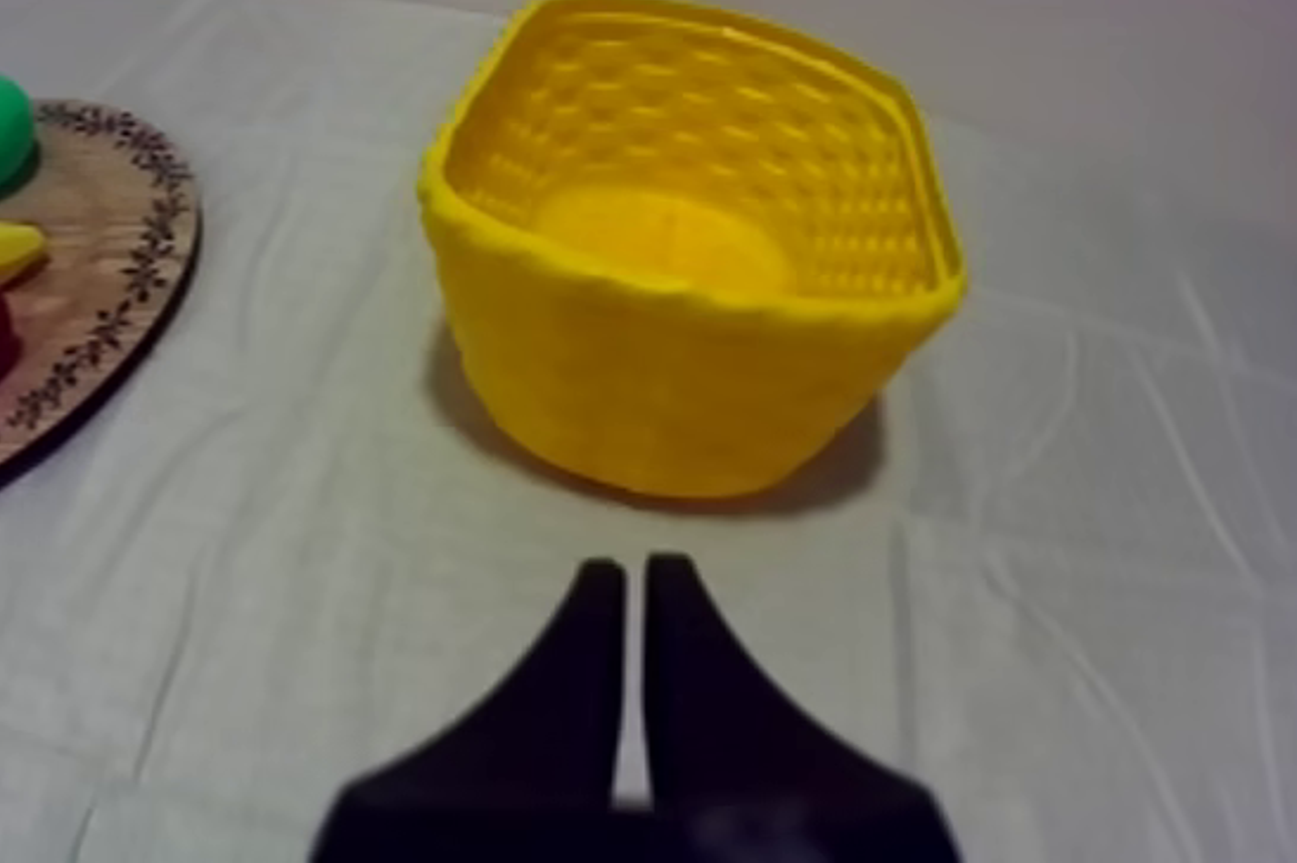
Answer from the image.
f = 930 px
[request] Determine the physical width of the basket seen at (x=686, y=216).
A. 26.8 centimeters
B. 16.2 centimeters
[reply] B
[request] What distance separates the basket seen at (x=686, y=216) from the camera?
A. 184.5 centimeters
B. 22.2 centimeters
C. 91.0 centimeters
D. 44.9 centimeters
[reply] D
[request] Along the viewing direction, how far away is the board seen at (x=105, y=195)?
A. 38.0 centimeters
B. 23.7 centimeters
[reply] A
